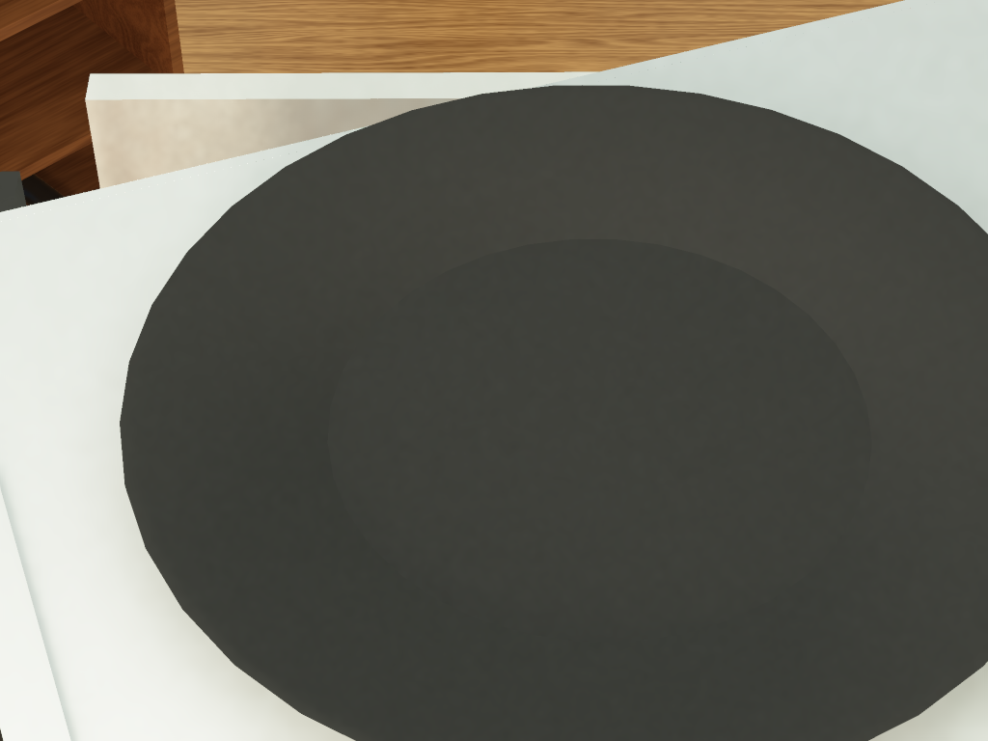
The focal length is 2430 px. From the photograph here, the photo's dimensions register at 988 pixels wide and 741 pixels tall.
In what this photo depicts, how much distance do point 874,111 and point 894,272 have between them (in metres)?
0.081

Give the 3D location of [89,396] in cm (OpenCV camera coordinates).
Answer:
(-10.6, 0.7, 63.7)

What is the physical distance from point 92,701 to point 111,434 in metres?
0.085

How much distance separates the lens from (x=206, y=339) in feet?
2.075

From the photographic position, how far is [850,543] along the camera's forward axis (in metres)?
0.594

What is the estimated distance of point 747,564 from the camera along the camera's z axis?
0.591m

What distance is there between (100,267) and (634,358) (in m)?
0.151

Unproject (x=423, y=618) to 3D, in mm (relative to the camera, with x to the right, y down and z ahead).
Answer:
(-17, 59, 577)

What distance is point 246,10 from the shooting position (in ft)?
9.109

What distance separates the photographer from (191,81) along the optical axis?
3.990 ft

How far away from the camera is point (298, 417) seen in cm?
62.3

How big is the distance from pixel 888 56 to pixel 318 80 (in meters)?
0.529

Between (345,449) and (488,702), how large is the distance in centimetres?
9.3

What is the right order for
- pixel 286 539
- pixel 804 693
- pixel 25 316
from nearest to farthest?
pixel 804 693 → pixel 286 539 → pixel 25 316

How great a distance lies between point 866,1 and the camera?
2.778 meters

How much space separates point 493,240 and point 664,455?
9.0 cm

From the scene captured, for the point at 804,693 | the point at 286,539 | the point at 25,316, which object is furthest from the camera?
the point at 25,316

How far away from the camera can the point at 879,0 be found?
2779 mm

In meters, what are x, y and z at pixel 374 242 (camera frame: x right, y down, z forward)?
(-0.033, -0.035, 0.663)

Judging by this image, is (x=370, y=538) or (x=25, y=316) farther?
(x=25, y=316)

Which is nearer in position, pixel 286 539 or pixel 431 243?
pixel 286 539

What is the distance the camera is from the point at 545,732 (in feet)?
1.793
